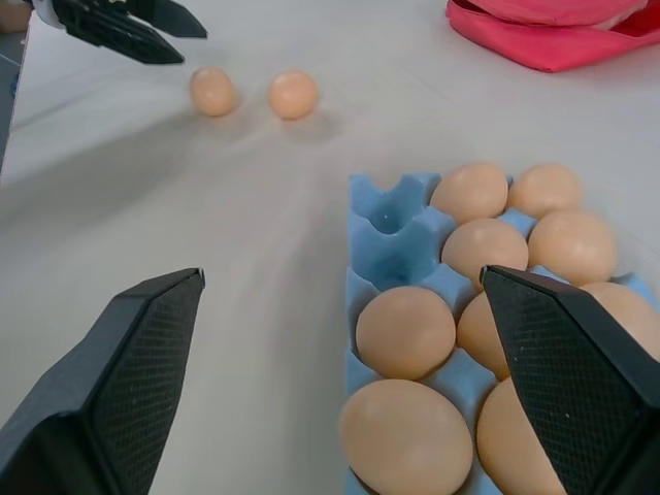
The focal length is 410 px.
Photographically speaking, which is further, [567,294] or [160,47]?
[160,47]

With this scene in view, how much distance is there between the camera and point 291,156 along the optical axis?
326mm

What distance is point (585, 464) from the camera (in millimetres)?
64

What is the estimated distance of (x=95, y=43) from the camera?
0.310 meters

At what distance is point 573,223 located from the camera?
197 millimetres

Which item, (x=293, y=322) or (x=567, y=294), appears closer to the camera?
(x=567, y=294)

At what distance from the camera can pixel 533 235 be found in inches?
8.08

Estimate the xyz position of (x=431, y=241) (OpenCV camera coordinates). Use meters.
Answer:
(0.056, -0.003, 0.212)

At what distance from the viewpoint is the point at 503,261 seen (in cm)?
18.7

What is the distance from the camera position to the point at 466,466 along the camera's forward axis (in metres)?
0.128

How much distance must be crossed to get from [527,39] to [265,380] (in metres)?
0.451

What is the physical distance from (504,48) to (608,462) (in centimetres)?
49.5

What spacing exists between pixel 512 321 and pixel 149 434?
0.076m

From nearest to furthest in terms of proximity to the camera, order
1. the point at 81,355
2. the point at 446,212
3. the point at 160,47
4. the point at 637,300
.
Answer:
the point at 81,355, the point at 637,300, the point at 446,212, the point at 160,47

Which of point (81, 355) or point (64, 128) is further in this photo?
point (64, 128)

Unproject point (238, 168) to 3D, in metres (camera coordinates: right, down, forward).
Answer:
(-0.066, -0.061, 0.314)

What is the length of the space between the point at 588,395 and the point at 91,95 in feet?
1.550

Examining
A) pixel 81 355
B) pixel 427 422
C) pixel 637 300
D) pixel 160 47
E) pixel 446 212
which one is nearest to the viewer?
pixel 81 355

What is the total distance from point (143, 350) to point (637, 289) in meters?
0.213

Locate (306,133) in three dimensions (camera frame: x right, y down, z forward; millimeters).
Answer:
(-15, -97, 348)

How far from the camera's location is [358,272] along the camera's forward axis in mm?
209

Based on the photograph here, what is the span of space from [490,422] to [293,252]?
5.77 inches

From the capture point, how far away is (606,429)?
0.060 meters
